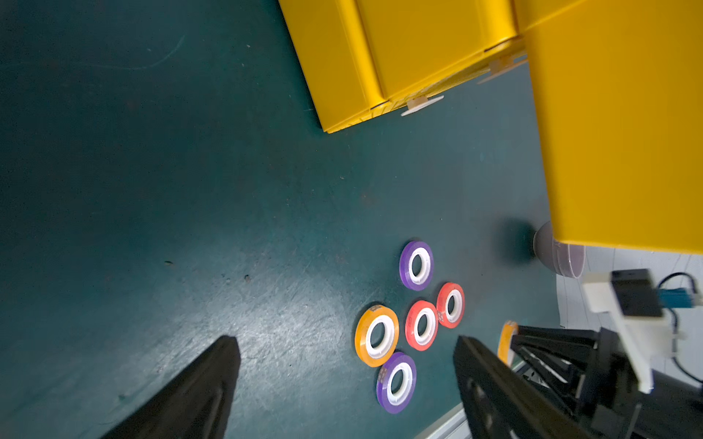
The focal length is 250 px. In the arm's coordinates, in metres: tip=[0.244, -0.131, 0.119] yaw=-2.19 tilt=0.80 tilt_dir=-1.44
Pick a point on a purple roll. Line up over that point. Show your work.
Purple roll: pixel (394, 401)
Going straight down, the gripper lands at: (262, 291)
Error right in the picture ≈ 0.137 m
Error up in the picture ≈ -0.128 m
Picture right, in the arm's axes = (cos(yaw), sin(yaw)) = (cos(-2.19), sin(-2.19)) = (-0.580, -0.814)
Picture up, in the arm's axes = (-sin(yaw), cos(yaw)) = (0.814, -0.580)
Move = error right × picture right + error up × picture up = 0.137 × (-0.580, -0.814) + (-0.128) × (0.814, -0.580) = (-0.184, -0.037) m
Goal = tip + move = (0.244, -0.131) + (-0.184, -0.037) = (0.060, -0.168) m
Length of the move = √((-0.184)² + (-0.037)²) = 0.188 m
Already lined up (within 0.02 m)? 0.188 ≥ 0.02, so no
